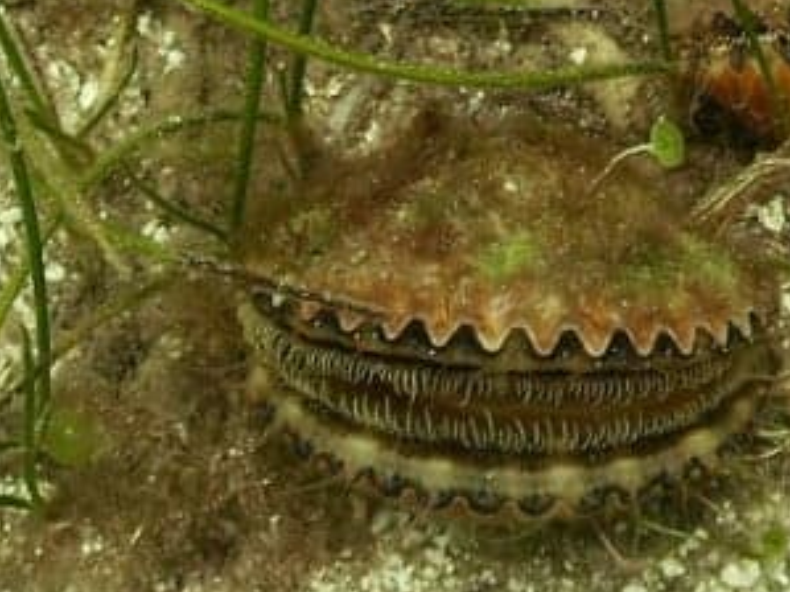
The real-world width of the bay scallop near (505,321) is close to 60 mm.
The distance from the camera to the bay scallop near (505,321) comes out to 288 mm.
